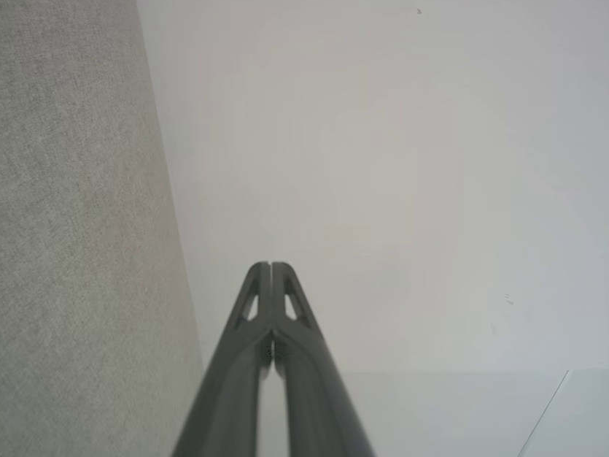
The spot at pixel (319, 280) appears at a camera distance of 27.6 inches.
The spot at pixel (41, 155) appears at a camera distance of 7.2 inches.
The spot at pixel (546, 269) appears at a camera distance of 25.5 inches.
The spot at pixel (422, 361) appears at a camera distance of 31.3 inches.
